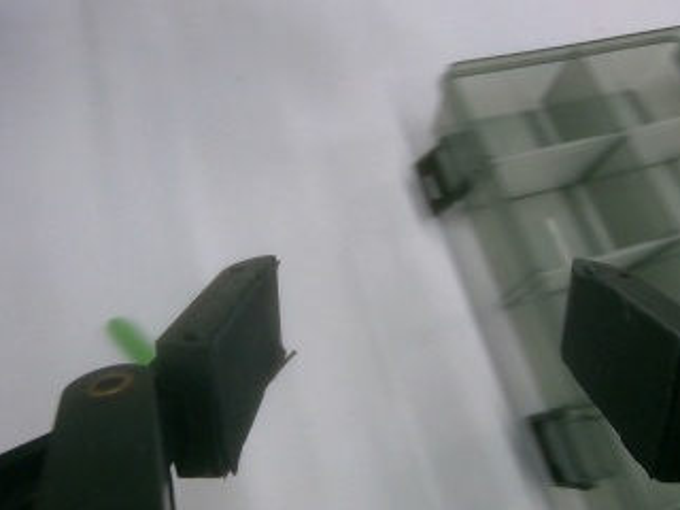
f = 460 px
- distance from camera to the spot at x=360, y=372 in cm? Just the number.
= 18.5
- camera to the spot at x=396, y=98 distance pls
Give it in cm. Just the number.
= 23.5
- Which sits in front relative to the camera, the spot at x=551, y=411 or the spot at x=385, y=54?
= spot at x=551, y=411
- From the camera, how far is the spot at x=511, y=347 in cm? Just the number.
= 19.0
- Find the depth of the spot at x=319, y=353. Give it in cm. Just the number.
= 18.7
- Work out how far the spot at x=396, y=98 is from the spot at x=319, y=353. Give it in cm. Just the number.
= 13.4
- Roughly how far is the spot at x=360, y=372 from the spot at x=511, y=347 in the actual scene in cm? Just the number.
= 6.5
